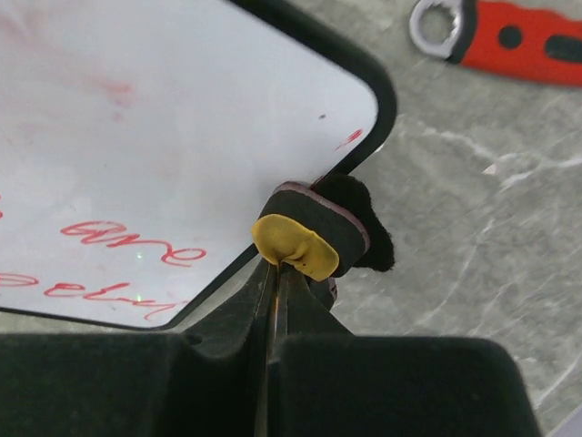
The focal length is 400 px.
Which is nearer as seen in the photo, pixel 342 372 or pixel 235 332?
pixel 342 372

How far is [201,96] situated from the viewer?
110mm

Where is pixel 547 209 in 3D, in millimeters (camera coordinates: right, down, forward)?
(167, -6, 253)

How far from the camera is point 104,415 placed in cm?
3.0

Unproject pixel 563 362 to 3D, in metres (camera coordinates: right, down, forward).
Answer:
(0.202, 0.107, 0.288)

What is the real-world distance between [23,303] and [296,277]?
16.9 cm

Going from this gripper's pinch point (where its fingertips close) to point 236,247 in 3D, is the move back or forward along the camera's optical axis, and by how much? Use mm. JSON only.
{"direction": "forward", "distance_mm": 21}

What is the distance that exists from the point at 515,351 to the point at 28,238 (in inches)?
12.04

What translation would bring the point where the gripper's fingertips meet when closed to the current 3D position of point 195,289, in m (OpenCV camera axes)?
(-0.044, 0.018, 0.052)

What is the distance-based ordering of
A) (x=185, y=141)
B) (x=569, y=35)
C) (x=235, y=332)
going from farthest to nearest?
(x=569, y=35) > (x=185, y=141) > (x=235, y=332)

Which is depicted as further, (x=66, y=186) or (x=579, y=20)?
(x=579, y=20)

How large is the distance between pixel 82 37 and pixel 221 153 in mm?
49

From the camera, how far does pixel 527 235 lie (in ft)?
0.841

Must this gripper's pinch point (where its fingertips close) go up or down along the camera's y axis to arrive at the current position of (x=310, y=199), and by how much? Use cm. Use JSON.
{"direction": "up", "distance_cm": 2.4}

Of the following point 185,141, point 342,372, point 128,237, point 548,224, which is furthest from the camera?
point 548,224

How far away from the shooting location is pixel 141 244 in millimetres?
166

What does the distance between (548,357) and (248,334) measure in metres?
0.298

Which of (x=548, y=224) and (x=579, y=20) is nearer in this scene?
(x=579, y=20)

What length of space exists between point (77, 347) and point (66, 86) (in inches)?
3.78

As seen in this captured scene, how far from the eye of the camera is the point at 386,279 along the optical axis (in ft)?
0.831

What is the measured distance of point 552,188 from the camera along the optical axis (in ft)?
0.818

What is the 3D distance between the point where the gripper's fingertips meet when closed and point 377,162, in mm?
112

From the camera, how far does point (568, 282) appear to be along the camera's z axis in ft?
0.885

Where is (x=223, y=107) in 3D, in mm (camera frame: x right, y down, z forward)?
(-20, -32, 114)

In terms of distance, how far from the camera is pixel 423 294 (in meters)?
0.259

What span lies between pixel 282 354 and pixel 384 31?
219mm

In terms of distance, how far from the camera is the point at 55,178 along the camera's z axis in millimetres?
132
